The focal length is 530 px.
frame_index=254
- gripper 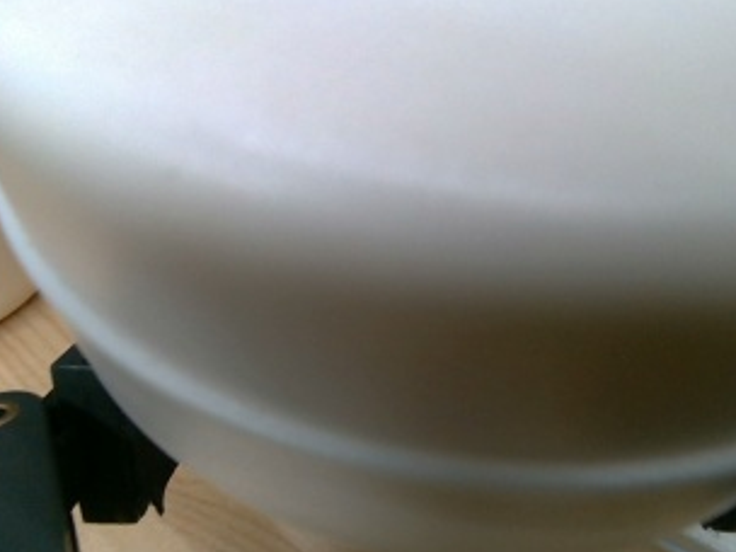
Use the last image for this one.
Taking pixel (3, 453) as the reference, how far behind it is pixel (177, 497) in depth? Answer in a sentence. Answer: The offset in depth of pixel (177, 497) relative to pixel (3, 453) is 9.1 cm.
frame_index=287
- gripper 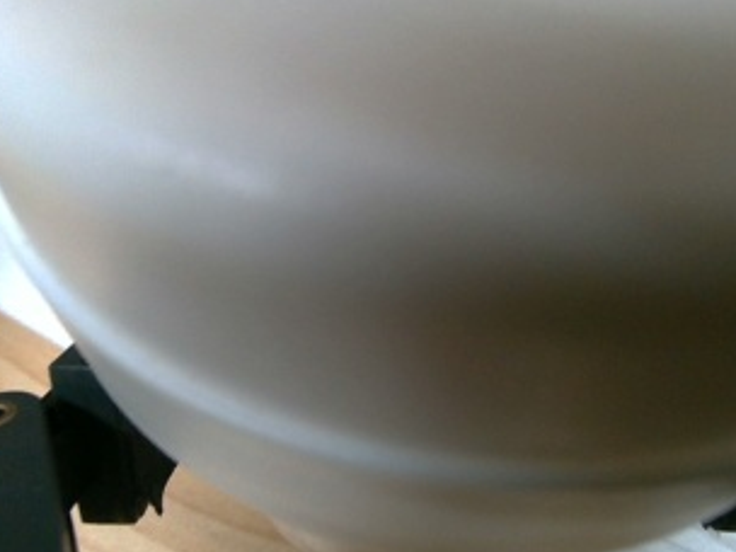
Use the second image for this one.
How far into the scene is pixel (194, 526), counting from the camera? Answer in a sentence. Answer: Pixel (194, 526) lies at roughly 13.7 cm from the camera.
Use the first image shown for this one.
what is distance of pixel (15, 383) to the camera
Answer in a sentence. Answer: From where the picture was taken, pixel (15, 383) is about 17.3 cm away.
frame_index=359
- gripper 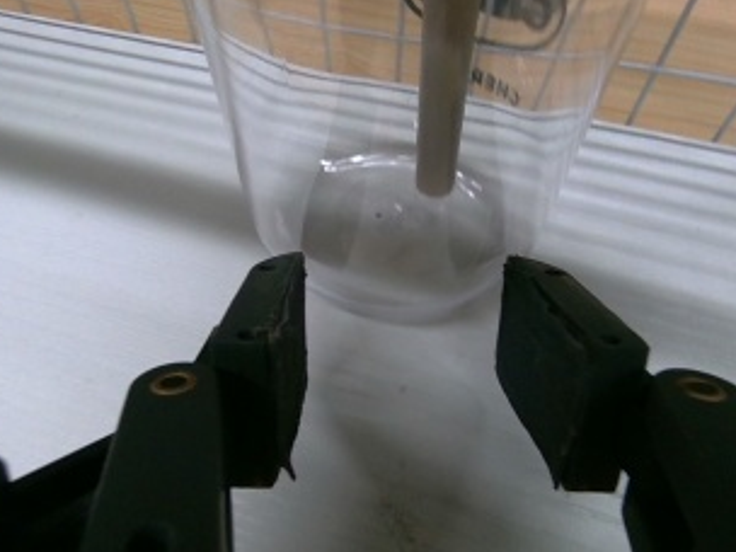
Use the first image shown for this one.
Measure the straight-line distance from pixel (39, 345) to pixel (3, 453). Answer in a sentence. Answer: Measured in 3D, the distance from pixel (39, 345) to pixel (3, 453) is 14.2 cm.
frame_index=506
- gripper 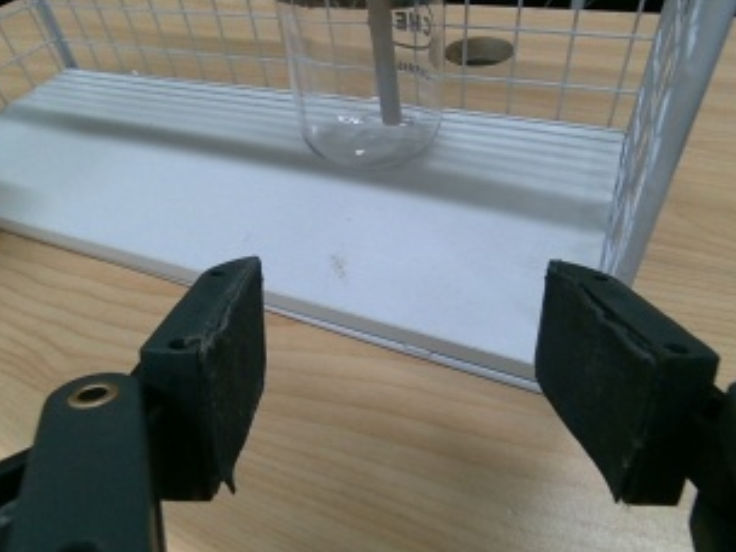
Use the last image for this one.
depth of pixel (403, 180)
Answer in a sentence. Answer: Pixel (403, 180) lies at roughly 24.6 cm from the camera.
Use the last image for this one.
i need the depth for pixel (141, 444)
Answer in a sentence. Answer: Pixel (141, 444) has a depth from the camera of 6.0 cm.
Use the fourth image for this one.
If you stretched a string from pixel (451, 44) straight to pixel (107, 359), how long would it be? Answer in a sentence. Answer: The Euclidean distance from pixel (451, 44) to pixel (107, 359) measures 31.7 cm.
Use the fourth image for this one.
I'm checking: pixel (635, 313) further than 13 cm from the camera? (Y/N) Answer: N
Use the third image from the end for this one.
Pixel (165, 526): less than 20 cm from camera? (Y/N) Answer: Y
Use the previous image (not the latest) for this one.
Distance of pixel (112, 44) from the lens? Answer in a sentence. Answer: Along the camera's viewing axis, pixel (112, 44) is 18.4 cm out.
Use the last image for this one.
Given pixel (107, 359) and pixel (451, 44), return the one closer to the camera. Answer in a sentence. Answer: From the camera's viewpoint, the closer of pixel (107, 359) and pixel (451, 44) is pixel (107, 359).
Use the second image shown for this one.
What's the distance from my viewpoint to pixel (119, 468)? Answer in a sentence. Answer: In camera coordinates, pixel (119, 468) has a depth of 7.2 cm.
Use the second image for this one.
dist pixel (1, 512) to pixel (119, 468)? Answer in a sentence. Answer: Measured point to point, pixel (1, 512) and pixel (119, 468) are 2.2 cm apart.
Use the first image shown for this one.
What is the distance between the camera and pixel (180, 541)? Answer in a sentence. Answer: The distance from the camera to pixel (180, 541) comes out to 14.3 cm.
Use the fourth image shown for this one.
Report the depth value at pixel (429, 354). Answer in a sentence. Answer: From the look of it, pixel (429, 354) is 19.5 cm from the camera.
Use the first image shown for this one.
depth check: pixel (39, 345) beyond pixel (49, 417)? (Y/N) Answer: Y
